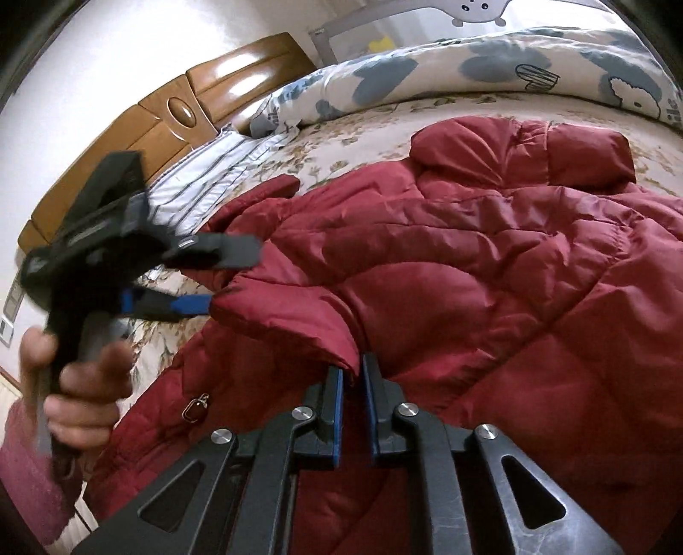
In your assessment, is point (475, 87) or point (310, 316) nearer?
point (310, 316)

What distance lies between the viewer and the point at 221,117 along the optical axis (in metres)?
0.894

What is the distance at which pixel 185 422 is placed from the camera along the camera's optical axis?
0.160m

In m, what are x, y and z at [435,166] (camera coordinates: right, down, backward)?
(0.088, -0.124, -0.228)

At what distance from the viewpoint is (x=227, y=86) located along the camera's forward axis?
2.842 ft

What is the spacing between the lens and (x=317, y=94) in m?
0.699

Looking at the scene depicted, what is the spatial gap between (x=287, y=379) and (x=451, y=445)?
10.8 cm

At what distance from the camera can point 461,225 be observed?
0.159m

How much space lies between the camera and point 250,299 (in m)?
0.143

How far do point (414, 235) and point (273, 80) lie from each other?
1466 mm

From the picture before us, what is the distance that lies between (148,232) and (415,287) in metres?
0.133

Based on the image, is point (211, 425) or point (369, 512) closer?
point (369, 512)

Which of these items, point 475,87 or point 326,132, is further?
point 326,132

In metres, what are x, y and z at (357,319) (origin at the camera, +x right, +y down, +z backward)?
(0.006, 0.014, -0.145)

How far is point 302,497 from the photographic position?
3.97 inches

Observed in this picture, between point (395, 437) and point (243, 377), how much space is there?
0.131 m

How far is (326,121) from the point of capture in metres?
0.733

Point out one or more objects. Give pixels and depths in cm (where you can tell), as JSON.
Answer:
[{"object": "striped pillow", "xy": [214, 171], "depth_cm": 77.8}, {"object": "floral cover", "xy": [350, 128], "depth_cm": 56.4}, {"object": "dark red quilted coat", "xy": [491, 278], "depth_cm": 13.1}, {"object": "wooden headboard", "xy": [171, 111], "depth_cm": 71.8}, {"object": "blue-patterned duvet", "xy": [470, 73]}, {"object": "metal clasp", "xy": [194, 404], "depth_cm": 16.9}]
